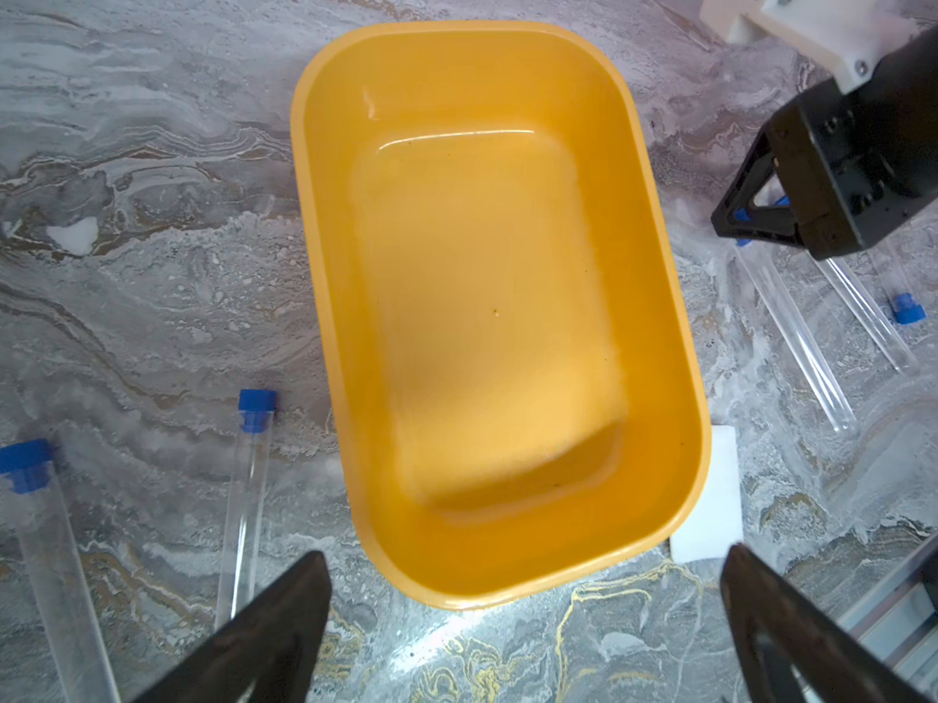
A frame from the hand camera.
Q: Which way should the camera pan to push the blue cap @ 256,399 out of the frame as quickly as possible: left or right?
A: right
Q: Is it true that the blue cap @ 256,399 is anywhere but the left half of the image?
A: no
Q: Would a gripper entering from the right border of the photo reach the test tube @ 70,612 sooner than one entering from the left border?
A: no
